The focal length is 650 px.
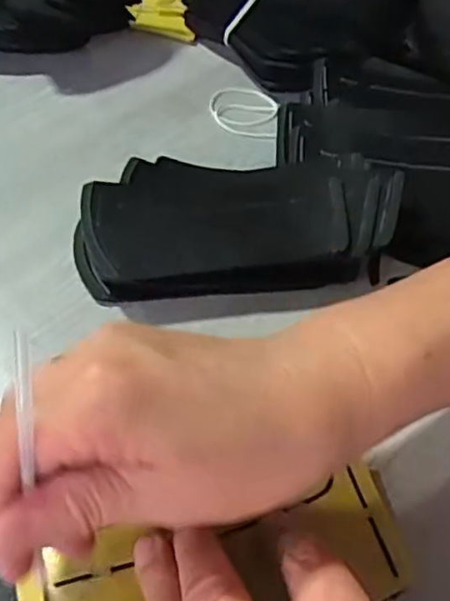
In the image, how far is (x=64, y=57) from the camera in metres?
0.532

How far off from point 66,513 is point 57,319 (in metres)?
0.152

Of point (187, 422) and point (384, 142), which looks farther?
point (384, 142)

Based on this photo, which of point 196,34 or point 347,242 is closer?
point 347,242

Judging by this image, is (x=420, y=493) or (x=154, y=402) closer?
(x=154, y=402)

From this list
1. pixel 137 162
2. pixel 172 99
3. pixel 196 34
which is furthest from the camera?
pixel 196 34

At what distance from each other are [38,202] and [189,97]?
17.0 centimetres

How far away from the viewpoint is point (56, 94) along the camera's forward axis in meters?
0.494

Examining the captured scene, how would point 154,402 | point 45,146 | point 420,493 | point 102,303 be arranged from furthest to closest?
point 45,146 → point 102,303 → point 420,493 → point 154,402

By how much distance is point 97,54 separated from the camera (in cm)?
54.4

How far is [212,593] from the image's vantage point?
0.203 meters

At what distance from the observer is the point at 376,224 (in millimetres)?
358

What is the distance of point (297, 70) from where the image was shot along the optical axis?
1.632 feet

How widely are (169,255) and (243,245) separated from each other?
4.0 centimetres

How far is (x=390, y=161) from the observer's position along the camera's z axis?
404mm

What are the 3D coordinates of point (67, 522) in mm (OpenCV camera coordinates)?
(-49, 69, 200)

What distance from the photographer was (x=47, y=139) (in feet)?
1.471

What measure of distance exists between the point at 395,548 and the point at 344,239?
6.11 inches

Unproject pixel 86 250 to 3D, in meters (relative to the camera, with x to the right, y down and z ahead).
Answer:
(-0.075, -0.027, 0.349)

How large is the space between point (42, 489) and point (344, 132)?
0.299m

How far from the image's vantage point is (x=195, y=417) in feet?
0.635

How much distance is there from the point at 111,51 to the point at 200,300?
0.297 m

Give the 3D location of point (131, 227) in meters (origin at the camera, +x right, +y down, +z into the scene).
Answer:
(-0.051, -0.039, 0.348)
